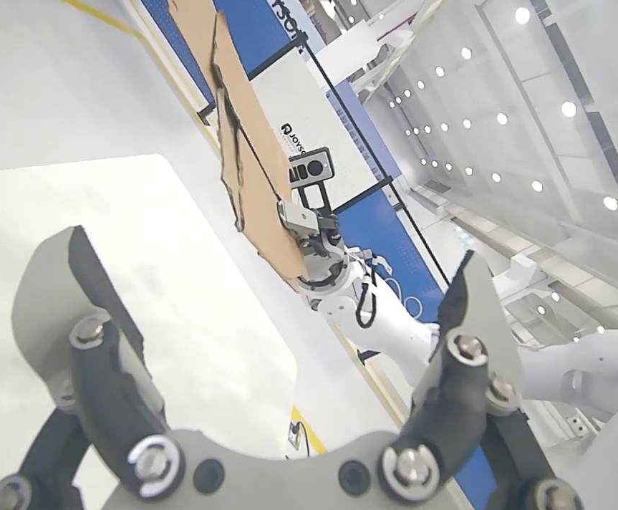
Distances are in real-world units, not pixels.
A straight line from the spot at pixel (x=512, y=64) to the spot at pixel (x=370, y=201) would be 351 centimetres long.
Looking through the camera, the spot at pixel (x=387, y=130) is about 688 centimetres away.
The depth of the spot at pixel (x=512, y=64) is 473 centimetres.
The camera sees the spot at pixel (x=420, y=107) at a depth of 674 centimetres.
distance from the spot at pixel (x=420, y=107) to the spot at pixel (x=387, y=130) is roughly 77 centimetres
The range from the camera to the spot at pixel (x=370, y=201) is 321 centimetres.
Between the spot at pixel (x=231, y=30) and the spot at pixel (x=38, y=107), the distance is 210 centimetres.
